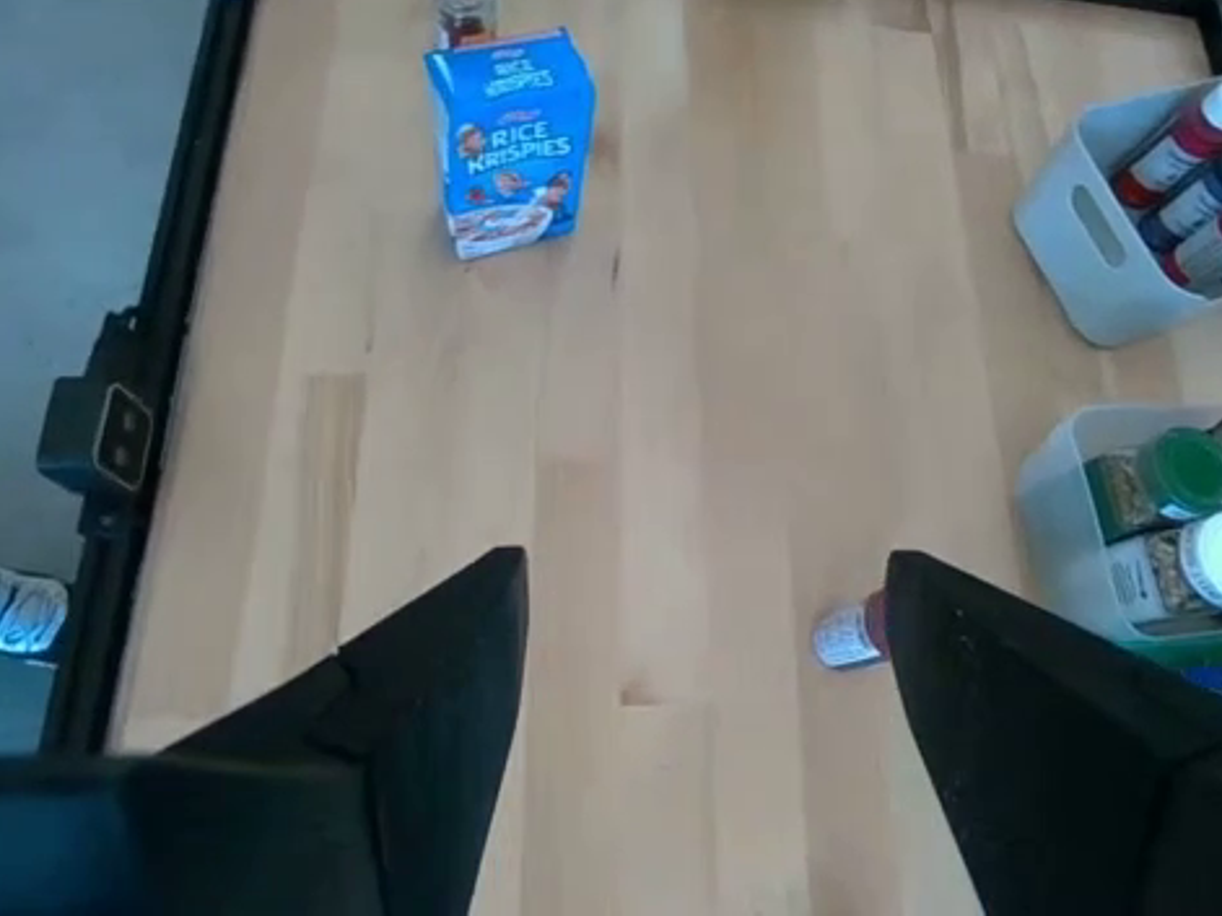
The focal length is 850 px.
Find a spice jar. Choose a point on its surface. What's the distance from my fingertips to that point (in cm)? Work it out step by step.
Where the fingertips would meet: at (720, 586), depth ≈ 10.9 cm
Spice jar: at (1163, 483), depth ≈ 40.5 cm
Ahead = object depth − fingertip depth = 40.5 − 10.9 = 29.6 cm
Right of the fingertips ≈ 24.3 cm
Down from the fingertips ≈ 0.1 cm
Straight-line distance = √(ahead² + right² + down²) = √(29.6² + 24.3² + 0.1²) = 38.3 cm
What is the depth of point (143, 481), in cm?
42.4
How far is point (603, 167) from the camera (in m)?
0.54
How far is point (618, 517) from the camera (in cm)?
46.2
